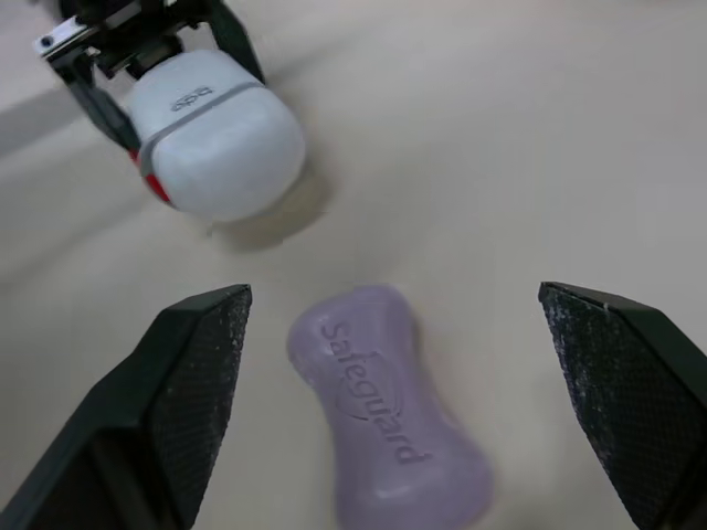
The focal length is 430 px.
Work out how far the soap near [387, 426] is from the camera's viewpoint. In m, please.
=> Along the camera's viewing axis, the soap near [387, 426] is 0.137 metres out.
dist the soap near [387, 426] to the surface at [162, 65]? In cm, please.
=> The segment joining the soap near [387, 426] and the surface at [162, 65] has a length of 20.6 centimetres.
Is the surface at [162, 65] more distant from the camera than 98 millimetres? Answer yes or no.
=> Yes
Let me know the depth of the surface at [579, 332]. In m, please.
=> The distance between the lens and the surface at [579, 332] is 0.086 metres.
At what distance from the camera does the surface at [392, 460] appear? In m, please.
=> The camera sees the surface at [392, 460] at a depth of 0.131 metres.
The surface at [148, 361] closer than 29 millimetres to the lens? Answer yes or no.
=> No
